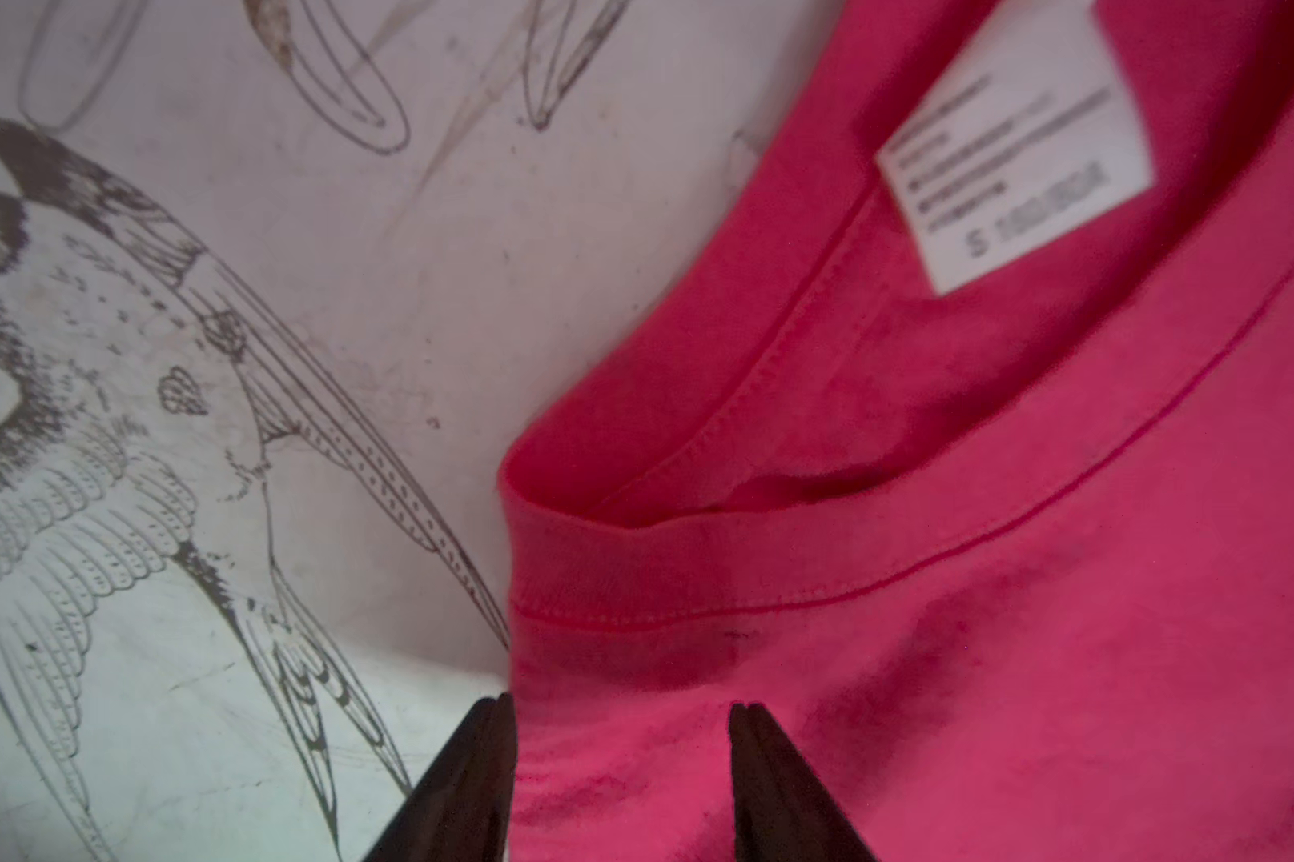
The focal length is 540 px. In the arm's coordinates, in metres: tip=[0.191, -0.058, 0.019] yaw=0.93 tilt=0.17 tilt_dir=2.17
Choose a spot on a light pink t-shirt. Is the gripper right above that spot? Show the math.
Light pink t-shirt: pixel (1018, 523)
Going straight down, the gripper lands at: (621, 697)
Error right in the picture ~ 0.065 m
Error up in the picture ~ 0.036 m
Picture right, in the arm's axes = (cos(yaw), sin(yaw)) = (cos(0.93), sin(0.93)) = (0.598, 0.802)
Picture up, in the arm's axes = (-sin(yaw), cos(yaw)) = (-0.802, 0.598)
Move = error right * picture right + error up * picture up = 0.065 * (0.598, 0.802) + 0.036 * (-0.802, 0.598) = (0.010, 0.074) m
Target = tip + move = (0.191, -0.058) + (0.010, 0.074) = (0.201, 0.016) m
Distance to move = sqrt(0.010**2 + 0.074**2) = 0.075 m
Lined up (within 0.02 m)? 0.075 >= 0.02, so no
